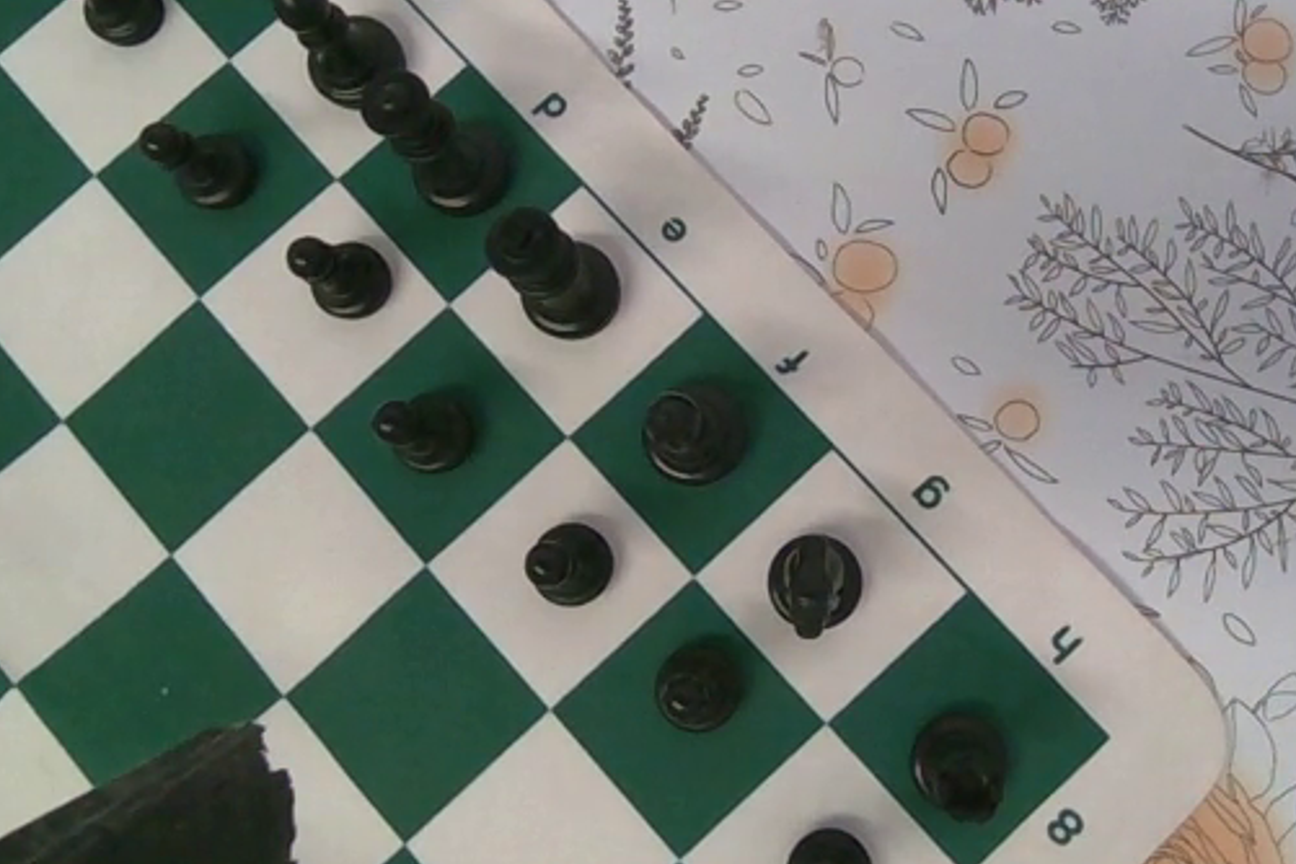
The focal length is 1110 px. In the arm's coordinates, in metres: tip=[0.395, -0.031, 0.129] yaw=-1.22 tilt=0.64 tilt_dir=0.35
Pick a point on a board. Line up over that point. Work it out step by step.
Board: pixel (71, 541)
Going straight down, the gripper lands at: (828, 691)
Offset right in the image ~ -0.151 m
Offset up in the image ~ 0.029 m
Image right, in the arm's axes = (cos(yaw), sin(yaw)) = (cos(-1.22), sin(-1.22)) = (0.344, -0.939)
Image up, in the arm's axes = (-sin(yaw), cos(yaw)) = (0.939, 0.344)
Move = offset right * image right + offset up * image up = -0.151 * (0.344, -0.939) + 0.029 * (0.939, 0.344) = (-0.025, 0.152) m
New position = tip + move = (0.395, -0.031) + (-0.025, 0.152) = (0.370, 0.121) m
Length of the move = sqrt((-0.025)**2 + 0.152**2) = 0.154 m
Lined up to begin with (within 0.02 m)? 0.154 >= 0.02, so no
